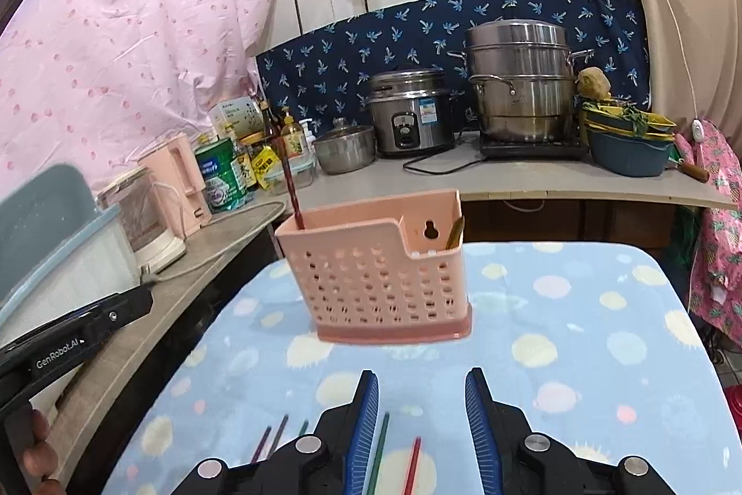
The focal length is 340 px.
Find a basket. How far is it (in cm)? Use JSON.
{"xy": [372, 268], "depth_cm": 31.8}
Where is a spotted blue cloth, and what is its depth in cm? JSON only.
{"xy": [318, 75], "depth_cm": 101.4}
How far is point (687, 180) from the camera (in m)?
0.613
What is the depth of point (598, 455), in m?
0.222
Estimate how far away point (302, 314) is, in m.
0.448
